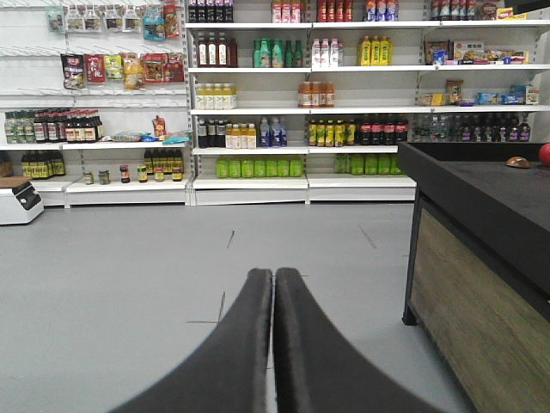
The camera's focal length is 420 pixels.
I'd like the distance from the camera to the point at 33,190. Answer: Maybe 3.02 meters.
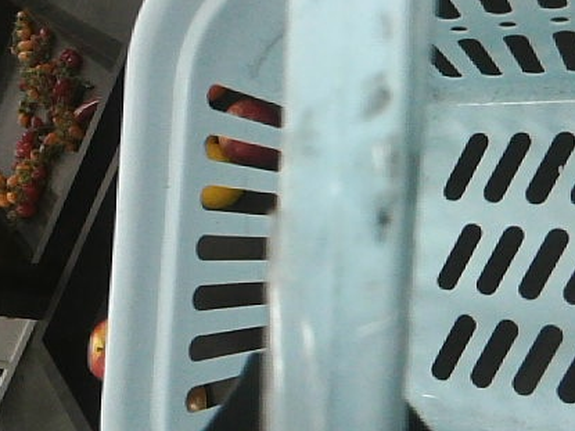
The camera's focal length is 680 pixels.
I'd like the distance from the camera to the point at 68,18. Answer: Maybe 1.39 meters.
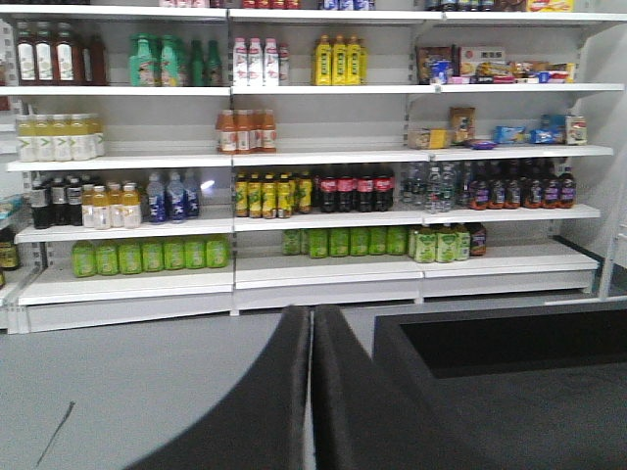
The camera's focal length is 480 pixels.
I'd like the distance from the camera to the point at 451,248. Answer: Maybe 2.38 meters.
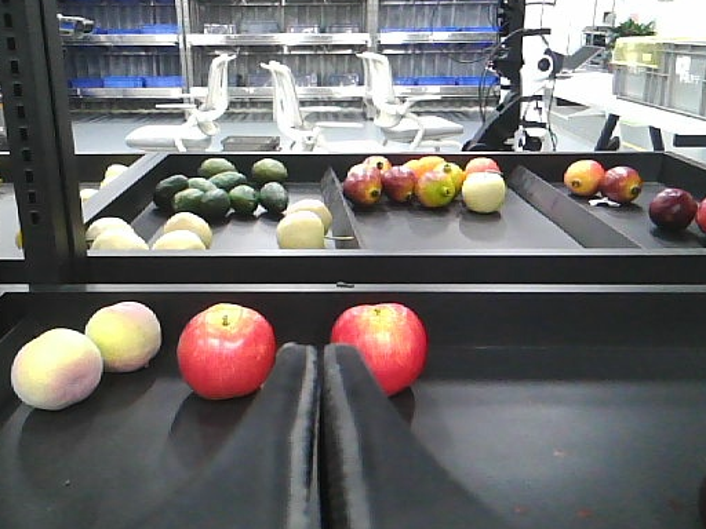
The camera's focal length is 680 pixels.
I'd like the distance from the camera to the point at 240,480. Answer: Maybe 0.08 meters.
